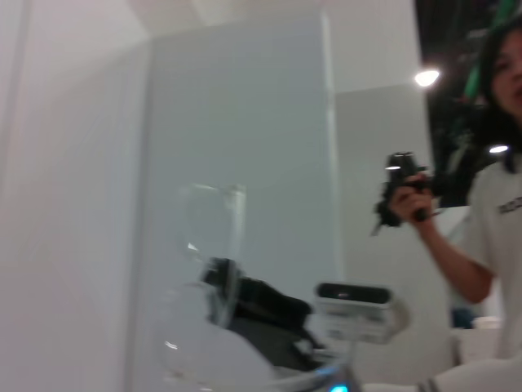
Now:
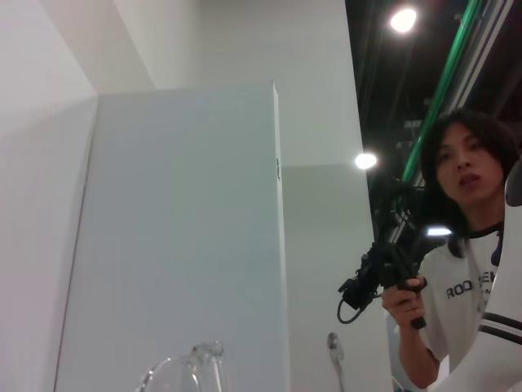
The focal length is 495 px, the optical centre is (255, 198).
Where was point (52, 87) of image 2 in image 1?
[108, 35]
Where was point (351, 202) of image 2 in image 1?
[410, 125]
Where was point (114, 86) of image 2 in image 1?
[164, 26]
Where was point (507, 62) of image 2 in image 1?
out of view
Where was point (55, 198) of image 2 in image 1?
[122, 141]
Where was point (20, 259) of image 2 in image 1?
[99, 199]
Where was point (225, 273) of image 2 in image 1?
[283, 203]
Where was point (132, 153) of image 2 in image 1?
[187, 94]
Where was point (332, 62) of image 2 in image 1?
out of view
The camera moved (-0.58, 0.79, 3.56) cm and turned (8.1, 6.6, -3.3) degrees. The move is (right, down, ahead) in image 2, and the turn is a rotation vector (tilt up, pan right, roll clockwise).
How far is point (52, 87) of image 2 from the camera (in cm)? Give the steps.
Same point in image 1: (108, 35)
Lens distortion: small
Corrected for the turn = (108, 35) rotated by (-8.1, -6.6, 3.3) degrees = (58, 95)
Parallax in y = 95 - 87 = 8 px, too small to triangulate
Estimated depth ≈ 85.6 cm
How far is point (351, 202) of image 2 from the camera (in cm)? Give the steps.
Same point in image 1: (410, 125)
Lens distortion: small
Corrected for the turn = (410, 125) rotated by (-8.1, -6.6, 3.3) degrees = (350, 204)
Parallax in y = 204 - 202 = 2 px, too small to triangulate
Estimated depth ≈ 194.0 cm
